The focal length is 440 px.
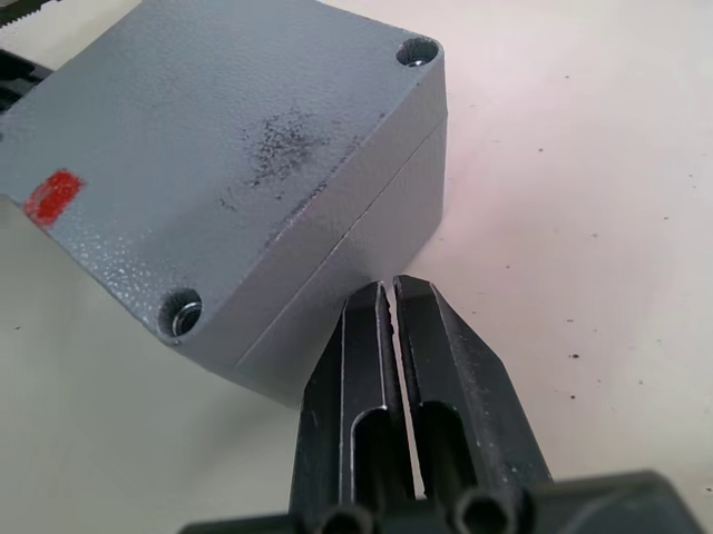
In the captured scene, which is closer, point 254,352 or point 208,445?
point 254,352

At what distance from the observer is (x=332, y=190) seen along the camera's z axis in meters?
0.071

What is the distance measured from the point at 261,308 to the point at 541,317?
0.241 feet

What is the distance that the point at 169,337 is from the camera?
6.2cm

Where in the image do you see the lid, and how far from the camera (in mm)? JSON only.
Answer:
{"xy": [223, 145], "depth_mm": 77}

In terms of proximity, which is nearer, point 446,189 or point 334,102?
point 334,102

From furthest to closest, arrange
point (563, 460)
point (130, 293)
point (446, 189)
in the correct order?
point (446, 189), point (563, 460), point (130, 293)

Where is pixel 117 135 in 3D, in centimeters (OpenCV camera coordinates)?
(-4.6, -2.5, 8.2)

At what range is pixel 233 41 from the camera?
0.088m

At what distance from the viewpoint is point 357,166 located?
0.074 meters

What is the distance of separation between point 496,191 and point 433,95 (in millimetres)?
53

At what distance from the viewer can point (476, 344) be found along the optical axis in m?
0.075

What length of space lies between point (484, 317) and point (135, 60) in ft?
0.325

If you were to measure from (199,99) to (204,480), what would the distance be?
83mm

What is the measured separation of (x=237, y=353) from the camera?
0.072 m

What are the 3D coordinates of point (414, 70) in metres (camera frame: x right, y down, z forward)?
(0.010, -0.034, 0.077)

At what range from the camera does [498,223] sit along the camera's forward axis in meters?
0.122

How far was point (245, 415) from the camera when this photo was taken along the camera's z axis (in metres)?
0.103
